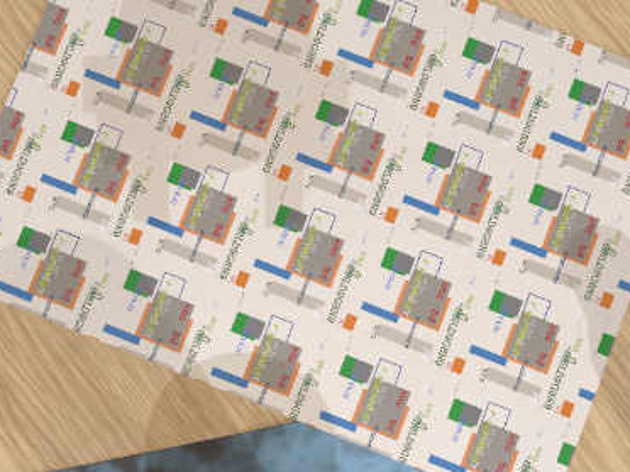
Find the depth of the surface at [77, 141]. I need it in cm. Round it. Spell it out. twenty-nine centimetres
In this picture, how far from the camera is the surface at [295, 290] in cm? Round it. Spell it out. thirty centimetres
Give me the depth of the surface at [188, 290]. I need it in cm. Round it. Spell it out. twenty-nine centimetres
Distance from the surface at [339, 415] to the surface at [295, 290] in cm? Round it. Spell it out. six centimetres
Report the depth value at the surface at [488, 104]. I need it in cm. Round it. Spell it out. thirty-one centimetres
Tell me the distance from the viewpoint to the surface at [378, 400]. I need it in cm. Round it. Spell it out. thirty centimetres
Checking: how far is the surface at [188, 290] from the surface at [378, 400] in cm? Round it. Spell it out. ten centimetres
